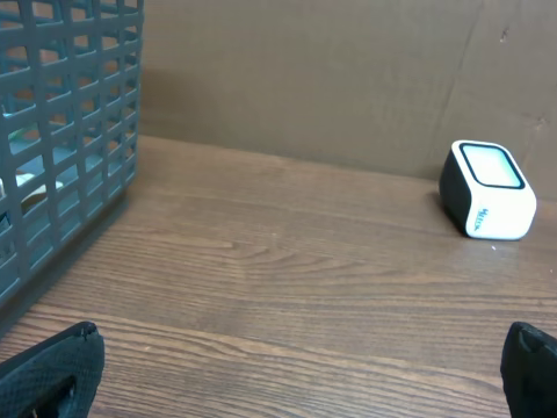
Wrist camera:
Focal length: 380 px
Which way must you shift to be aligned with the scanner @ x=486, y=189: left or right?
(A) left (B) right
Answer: (B)
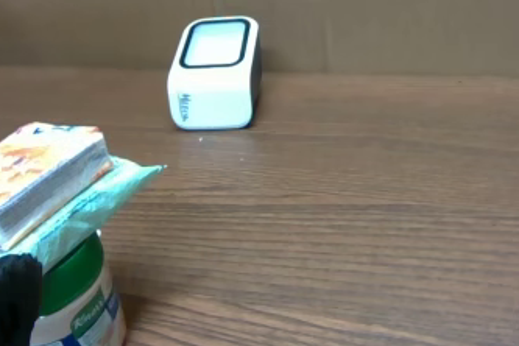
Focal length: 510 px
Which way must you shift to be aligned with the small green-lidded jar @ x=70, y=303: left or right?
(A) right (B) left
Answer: (B)
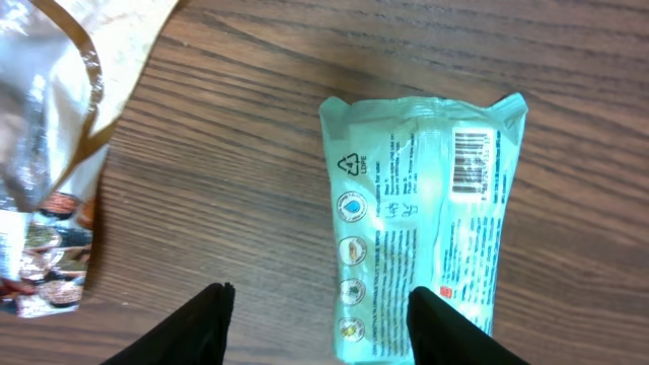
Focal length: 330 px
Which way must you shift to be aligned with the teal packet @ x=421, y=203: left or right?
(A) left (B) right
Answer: (B)
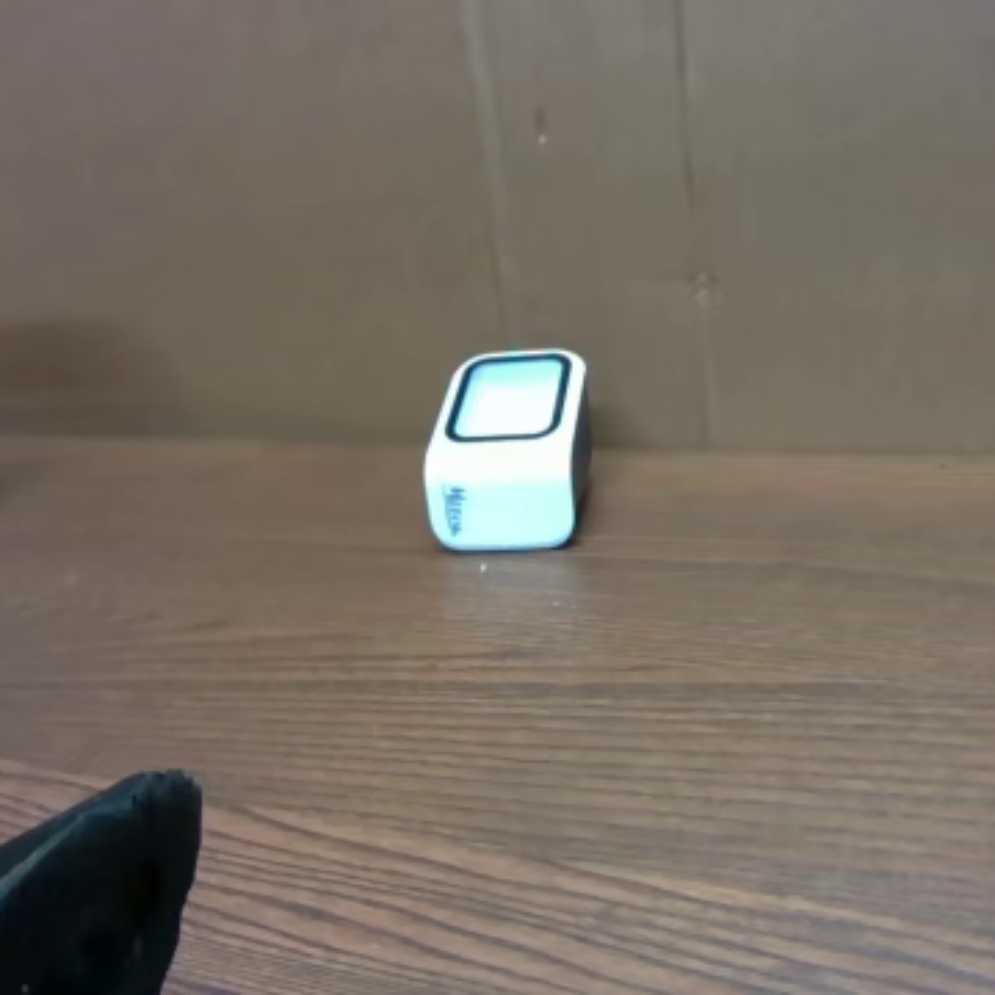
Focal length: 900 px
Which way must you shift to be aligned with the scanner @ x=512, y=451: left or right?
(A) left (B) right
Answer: (A)
